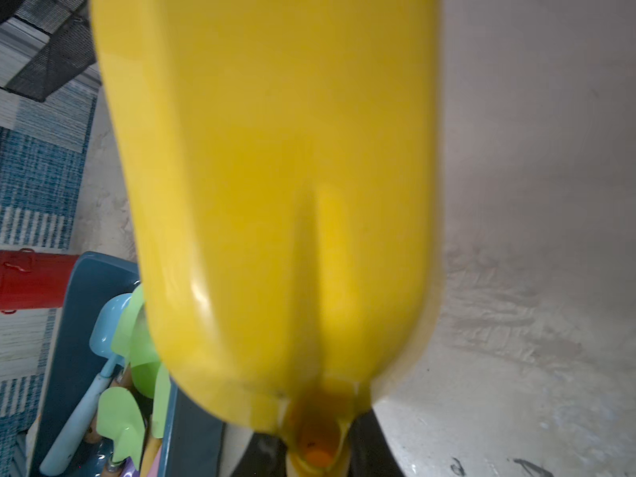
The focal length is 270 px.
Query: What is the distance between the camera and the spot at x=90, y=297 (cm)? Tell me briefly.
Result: It's roughly 33.6 centimeters from the lens.
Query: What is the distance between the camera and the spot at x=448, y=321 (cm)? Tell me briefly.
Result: It's roughly 17.1 centimeters from the lens.
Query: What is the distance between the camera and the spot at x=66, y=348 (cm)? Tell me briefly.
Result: It's roughly 32.5 centimeters from the lens.
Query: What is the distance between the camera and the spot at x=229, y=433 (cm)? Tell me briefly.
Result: It's roughly 24.9 centimeters from the lens.
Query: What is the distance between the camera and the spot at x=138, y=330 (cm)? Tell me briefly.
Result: It's roughly 30.7 centimeters from the lens.
